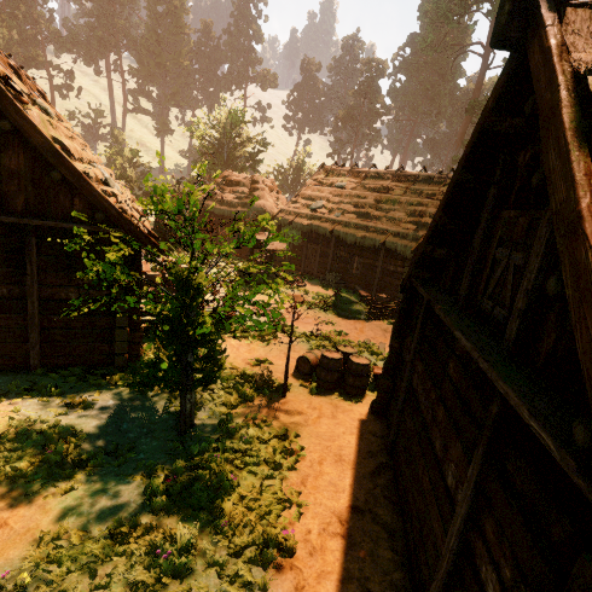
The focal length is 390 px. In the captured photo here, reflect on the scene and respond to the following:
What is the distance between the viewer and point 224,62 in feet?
221

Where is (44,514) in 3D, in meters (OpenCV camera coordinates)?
(-3.84, 3.33, 5.79)

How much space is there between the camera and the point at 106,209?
9.16 metres

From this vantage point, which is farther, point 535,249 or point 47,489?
point 47,489

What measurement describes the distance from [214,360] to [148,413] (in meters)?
2.25

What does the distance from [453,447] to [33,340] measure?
31.6ft

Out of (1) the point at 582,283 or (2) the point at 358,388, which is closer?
(1) the point at 582,283

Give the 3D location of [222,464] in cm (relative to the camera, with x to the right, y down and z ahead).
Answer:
(-130, 301, 677)

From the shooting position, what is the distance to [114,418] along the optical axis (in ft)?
27.1

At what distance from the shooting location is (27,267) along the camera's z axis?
899 centimetres

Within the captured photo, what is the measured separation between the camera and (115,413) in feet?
27.6

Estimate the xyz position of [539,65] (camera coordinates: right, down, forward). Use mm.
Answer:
(2495, -2346, 4039)

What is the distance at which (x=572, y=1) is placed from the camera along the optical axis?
14.2 feet

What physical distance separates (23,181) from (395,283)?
59.9 ft

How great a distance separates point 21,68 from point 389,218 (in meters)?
18.6

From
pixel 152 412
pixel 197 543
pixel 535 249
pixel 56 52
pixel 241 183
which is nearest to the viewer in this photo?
pixel 535 249

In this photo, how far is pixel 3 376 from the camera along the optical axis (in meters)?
9.16

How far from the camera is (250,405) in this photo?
986 cm

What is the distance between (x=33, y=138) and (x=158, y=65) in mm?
63963

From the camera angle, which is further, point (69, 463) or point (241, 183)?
point (241, 183)

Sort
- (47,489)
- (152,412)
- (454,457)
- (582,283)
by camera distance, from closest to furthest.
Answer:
(582,283)
(454,457)
(47,489)
(152,412)

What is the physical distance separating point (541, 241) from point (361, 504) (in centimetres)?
534

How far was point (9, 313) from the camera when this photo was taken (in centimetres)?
919
